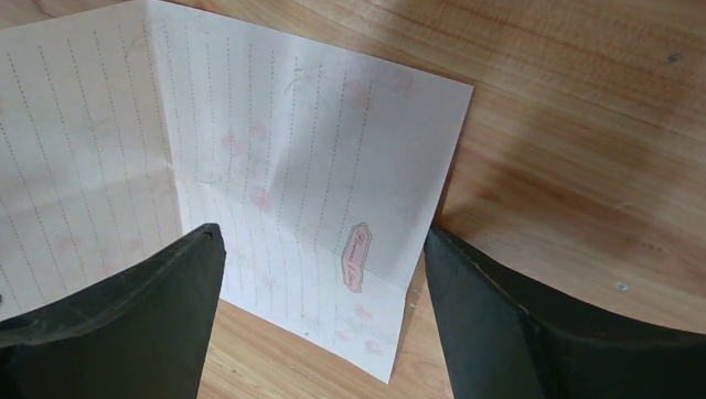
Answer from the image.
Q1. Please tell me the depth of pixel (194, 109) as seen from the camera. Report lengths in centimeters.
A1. I'd say 16.4 cm.

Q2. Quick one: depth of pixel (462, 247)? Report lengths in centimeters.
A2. 12.2 cm or so.

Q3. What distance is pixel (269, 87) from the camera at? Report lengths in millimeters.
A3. Roughly 145 mm.

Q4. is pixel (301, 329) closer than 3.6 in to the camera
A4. No

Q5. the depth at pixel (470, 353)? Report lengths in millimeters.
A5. I'd say 109 mm.

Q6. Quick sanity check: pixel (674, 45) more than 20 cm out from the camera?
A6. No

